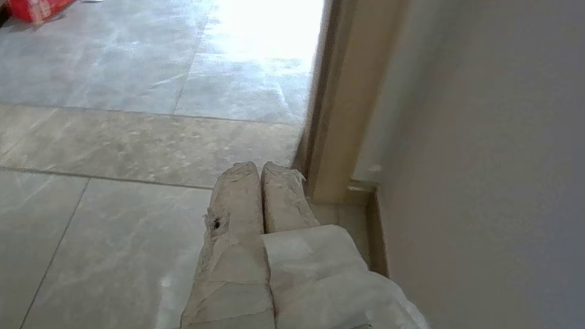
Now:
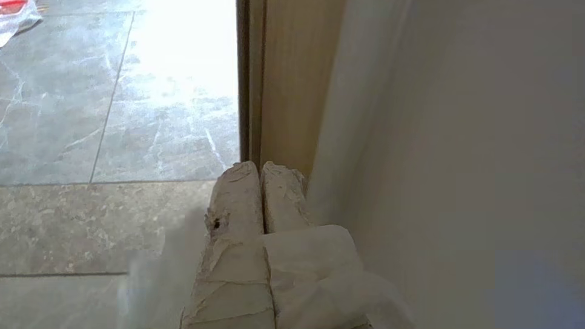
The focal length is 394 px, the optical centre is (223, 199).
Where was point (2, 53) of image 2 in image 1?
[101, 6]
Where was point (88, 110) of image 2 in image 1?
[173, 58]
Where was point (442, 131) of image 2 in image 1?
[498, 24]
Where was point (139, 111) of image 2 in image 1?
[218, 62]
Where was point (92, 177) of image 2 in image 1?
[174, 111]
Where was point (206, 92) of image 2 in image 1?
[279, 53]
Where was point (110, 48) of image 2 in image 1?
[195, 10]
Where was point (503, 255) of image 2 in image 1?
[533, 93]
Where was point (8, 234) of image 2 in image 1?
[100, 146]
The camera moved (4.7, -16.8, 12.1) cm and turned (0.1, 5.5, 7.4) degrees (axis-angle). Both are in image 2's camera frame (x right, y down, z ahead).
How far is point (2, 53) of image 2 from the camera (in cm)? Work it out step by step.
In image 1: (101, 6)
Lens distortion: small
With the camera's turn undone = (101, 6) rotated by (-0.1, -5.5, -7.4) degrees = (33, 20)
Shift in y = 20 − 53 = -33 px
Pixels from centre = 20 − 199 = -179 px
Depth = (focal length × move down − pixels from centre × move ahead) ÷ shift = (394 × (-16.8) − (-179) × 12.1) ÷ (-33) = (-6619.2 − (-2165.9)) ÷ (-33) = -4453.3 ÷ (-33) = 134.9 cm
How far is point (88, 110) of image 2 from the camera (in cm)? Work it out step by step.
In image 1: (173, 58)
Lens distortion: small
With the camera's turn undone = (173, 58) rotated by (-0.1, -5.5, -7.4) degrees = (116, 66)
Shift in y = 66 − 110 = -44 px
Pixels from centre = 66 − 199 = -133 px
Depth = (focal length × move down − pixels from centre × move ahead) ÷ shift = (394 × (-16.8) − (-133) × 12.1) ÷ (-44) = (-6619.2 − (-1609.3)) ÷ (-44) = -5009.9 ÷ (-44) = 113.9 cm
